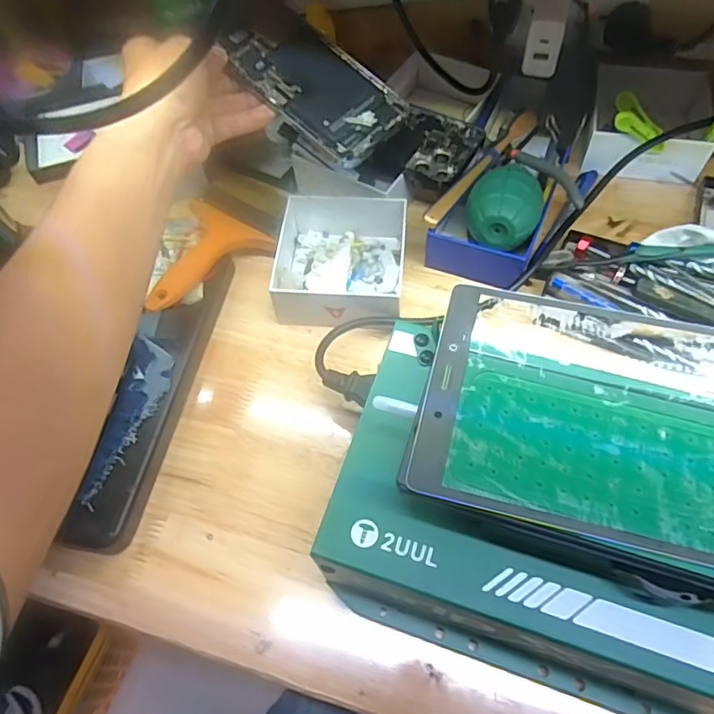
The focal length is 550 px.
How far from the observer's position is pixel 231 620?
1.141ft

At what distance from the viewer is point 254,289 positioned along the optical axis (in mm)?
479

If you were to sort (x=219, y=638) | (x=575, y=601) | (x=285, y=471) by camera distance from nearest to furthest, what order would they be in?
(x=575, y=601) → (x=219, y=638) → (x=285, y=471)

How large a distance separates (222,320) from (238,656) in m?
0.254

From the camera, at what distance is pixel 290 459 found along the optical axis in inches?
15.70

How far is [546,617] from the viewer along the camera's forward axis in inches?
10.14

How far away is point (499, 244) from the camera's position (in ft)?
1.422

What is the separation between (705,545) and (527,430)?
83mm

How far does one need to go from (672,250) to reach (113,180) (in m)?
0.402

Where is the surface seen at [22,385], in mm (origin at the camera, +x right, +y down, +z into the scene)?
(-167, 14, 276)

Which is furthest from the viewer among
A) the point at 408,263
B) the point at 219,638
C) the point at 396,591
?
the point at 408,263

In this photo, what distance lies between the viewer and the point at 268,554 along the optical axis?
0.370 m

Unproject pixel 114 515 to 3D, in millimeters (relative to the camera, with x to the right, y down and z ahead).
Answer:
(-160, 105, 364)

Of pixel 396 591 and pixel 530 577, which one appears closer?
pixel 530 577

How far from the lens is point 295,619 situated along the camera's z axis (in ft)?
1.130

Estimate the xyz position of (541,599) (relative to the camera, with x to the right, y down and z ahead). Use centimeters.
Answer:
(8.7, 11.4, 25.9)

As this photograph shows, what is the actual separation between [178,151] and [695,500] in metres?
0.340

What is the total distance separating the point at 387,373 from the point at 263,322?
16.9 cm

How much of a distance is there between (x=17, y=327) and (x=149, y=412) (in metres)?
0.137

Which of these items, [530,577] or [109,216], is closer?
[530,577]

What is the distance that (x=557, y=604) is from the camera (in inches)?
10.15

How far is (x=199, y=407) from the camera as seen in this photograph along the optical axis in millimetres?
431
